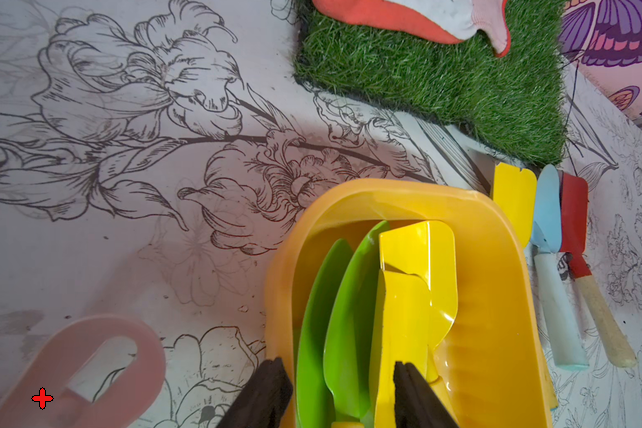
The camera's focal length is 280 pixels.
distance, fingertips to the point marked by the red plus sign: 11.3 cm
